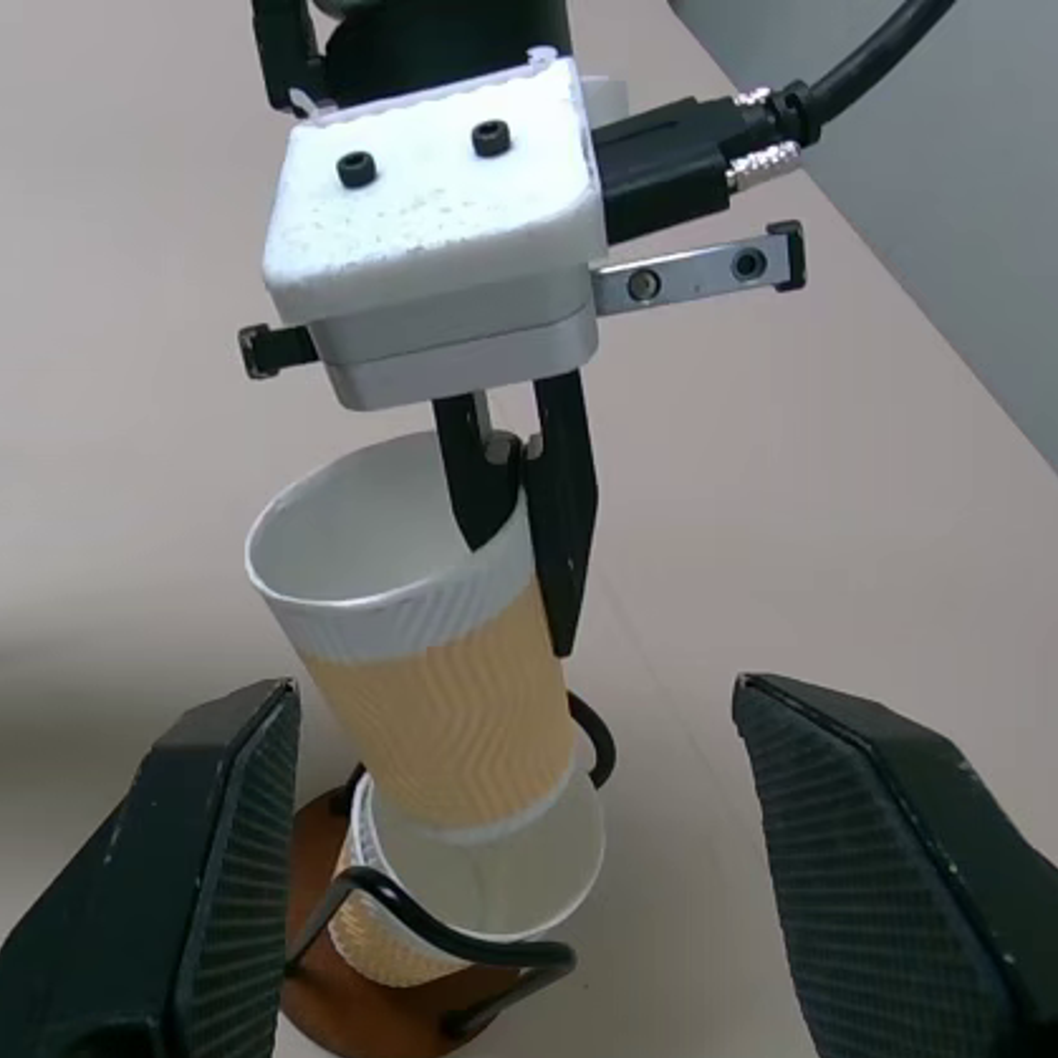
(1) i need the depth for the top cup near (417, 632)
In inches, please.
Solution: Roughly 8.3 inches.
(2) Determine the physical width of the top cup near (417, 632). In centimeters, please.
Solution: Roughly 5.5 centimeters.
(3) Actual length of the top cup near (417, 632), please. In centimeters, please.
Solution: Roughly 10.7 centimeters.
